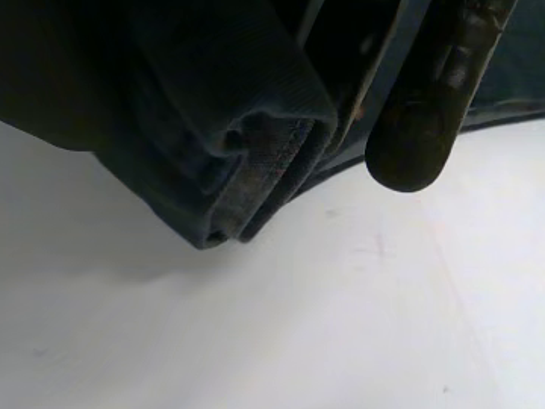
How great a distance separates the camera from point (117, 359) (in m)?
0.169

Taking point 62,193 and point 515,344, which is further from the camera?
point 515,344

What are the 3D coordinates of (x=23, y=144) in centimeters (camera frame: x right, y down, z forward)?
(-7.1, -1.7, 16.4)

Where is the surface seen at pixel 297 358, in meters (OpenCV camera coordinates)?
(0.008, 0.052, 0.206)

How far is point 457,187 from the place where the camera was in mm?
278

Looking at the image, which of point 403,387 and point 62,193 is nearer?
point 62,193

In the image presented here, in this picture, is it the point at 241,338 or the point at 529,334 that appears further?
the point at 529,334

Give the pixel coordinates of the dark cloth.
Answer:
[212,135]

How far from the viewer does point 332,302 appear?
0.220 meters

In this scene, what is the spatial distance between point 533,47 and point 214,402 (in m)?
0.263

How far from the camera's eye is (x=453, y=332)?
255 millimetres

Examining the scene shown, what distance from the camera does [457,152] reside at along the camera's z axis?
0.285m

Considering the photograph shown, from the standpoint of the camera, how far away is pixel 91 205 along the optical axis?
0.173 metres

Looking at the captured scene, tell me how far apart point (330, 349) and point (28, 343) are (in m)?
0.105

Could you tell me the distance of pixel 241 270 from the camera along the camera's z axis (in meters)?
0.200

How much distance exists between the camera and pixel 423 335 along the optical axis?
0.245m

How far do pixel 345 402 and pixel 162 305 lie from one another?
78 millimetres

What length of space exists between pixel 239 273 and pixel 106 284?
0.047 meters
